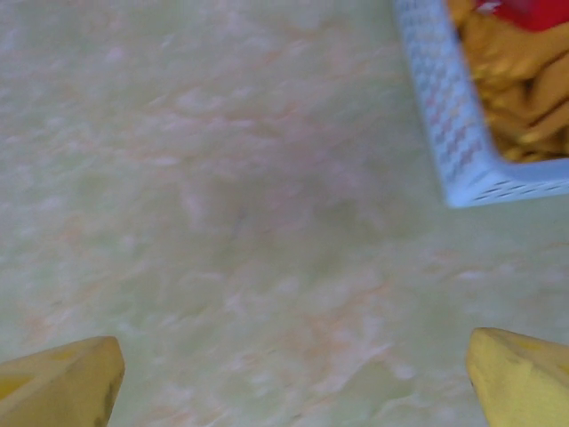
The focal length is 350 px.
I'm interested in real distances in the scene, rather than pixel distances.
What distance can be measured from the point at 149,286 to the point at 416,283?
18.7 centimetres

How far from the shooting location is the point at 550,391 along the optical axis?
65 millimetres

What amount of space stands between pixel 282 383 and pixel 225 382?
37mm

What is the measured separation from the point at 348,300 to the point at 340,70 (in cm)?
18.6

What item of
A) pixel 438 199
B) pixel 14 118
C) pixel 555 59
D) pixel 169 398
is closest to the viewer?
pixel 555 59

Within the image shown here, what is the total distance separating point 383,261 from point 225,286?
11.1cm

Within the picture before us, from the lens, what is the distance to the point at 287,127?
0.277m

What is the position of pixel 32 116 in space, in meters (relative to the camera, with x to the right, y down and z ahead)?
(-0.230, -0.088, 0.309)

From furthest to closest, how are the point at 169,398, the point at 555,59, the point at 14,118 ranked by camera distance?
the point at 14,118 > the point at 169,398 > the point at 555,59

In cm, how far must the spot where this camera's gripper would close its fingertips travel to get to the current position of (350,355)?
14.6

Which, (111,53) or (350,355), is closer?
(350,355)

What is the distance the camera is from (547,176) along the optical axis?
0.162 meters

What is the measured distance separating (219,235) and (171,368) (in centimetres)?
9.6

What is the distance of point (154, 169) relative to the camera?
27.9 centimetres

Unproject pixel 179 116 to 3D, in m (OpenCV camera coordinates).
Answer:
(-0.091, -0.082, 0.292)

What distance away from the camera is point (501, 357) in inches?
3.13

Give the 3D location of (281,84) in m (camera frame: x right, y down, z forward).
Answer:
(-0.005, -0.108, 0.290)

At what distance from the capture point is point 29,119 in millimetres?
309

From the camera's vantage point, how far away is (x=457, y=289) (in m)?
0.227

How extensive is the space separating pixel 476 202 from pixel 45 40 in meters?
0.411

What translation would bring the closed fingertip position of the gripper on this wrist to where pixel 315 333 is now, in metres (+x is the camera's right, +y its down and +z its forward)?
(0.017, 0.042, 0.136)

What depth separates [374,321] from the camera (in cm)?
22.7

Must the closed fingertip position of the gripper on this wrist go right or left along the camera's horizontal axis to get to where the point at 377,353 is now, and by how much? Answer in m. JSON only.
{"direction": "right", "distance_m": 0.056}

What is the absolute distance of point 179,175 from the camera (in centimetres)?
27.5

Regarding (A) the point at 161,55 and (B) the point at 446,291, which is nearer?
(B) the point at 446,291

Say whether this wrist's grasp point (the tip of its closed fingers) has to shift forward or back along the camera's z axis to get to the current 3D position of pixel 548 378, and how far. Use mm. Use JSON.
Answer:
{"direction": "back", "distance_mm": 27}

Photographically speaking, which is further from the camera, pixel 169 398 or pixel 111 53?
pixel 111 53
